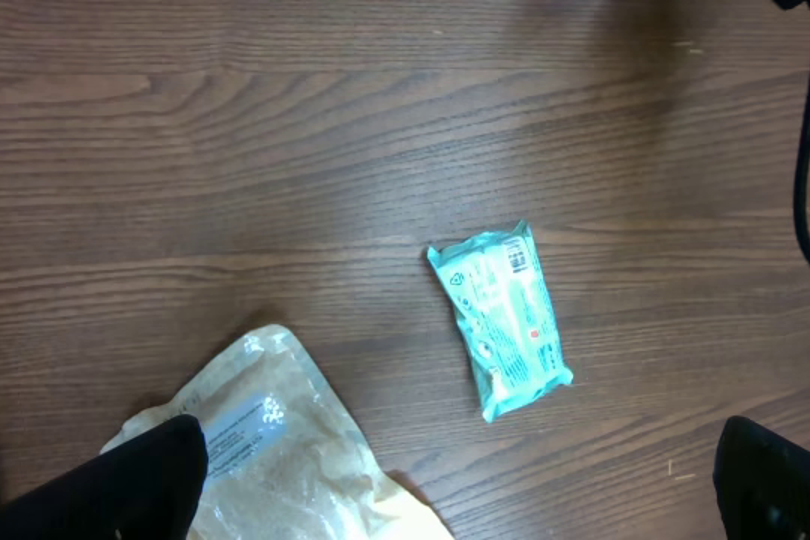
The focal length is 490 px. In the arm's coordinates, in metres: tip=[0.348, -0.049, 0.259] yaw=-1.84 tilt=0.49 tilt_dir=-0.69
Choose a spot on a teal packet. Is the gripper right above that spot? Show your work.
Teal packet: pixel (488, 267)
Where the gripper would land: (373, 313)
Error right in the picture ≈ 0.078 m
Error up in the picture ≈ 0.034 m
Picture right, in the arm's axes = (cos(yaw), sin(yaw)) = (cos(-1.84), sin(-1.84)) = (-0.266, -0.964)
Picture up, in the arm's axes = (-sin(yaw), cos(yaw)) = (0.964, -0.266)
Move = error right · picture right + error up · picture up = 0.078 · (-0.266, -0.964) + 0.034 · (0.964, -0.266) = (0.012, -0.084) m
Target = tip + move = (0.348, -0.049) + (0.012, -0.084) = (0.360, -0.133) m
Length of the move = √(0.012² + (-0.084)²) = 0.085 m
Lined up (within 0.02 m)? 0.085 ≥ 0.02, so no
